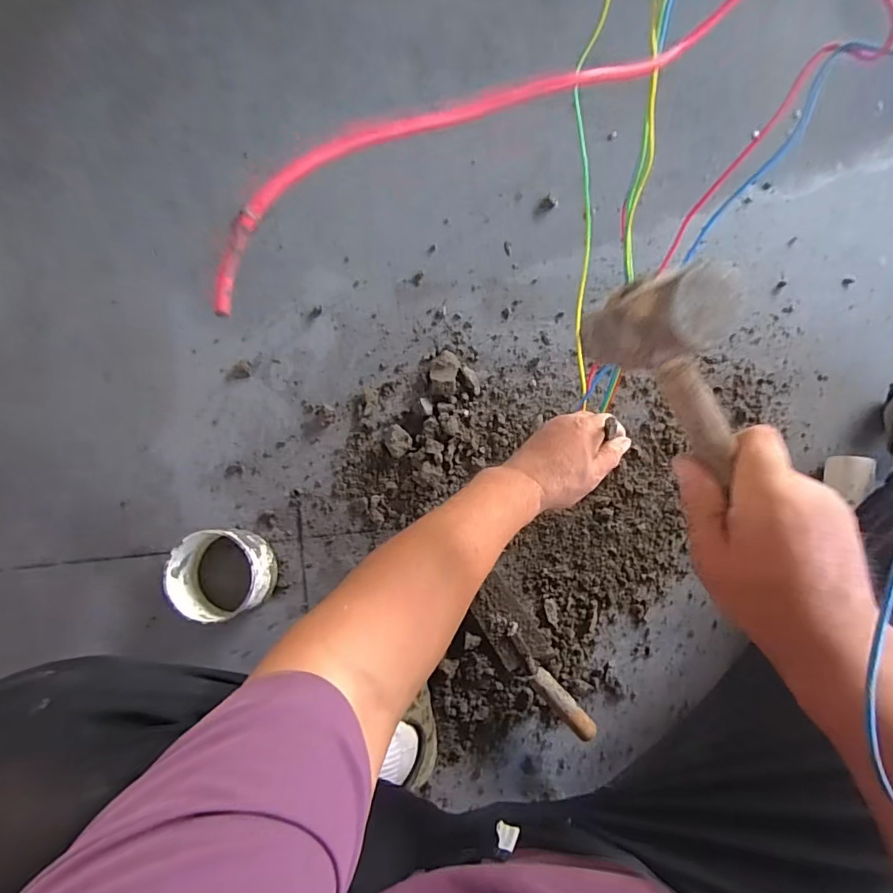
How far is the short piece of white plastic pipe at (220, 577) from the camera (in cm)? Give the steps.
Endpoints: (162, 577), (278, 577)
Actual span ≈ 14.4 cm
Apparent span = 278 - 162 = 116 px
Focal length ≈ 500 px
Depth = focal length · actual span / apparent span = 500 · 14.4 / 116 = 62.1 cm
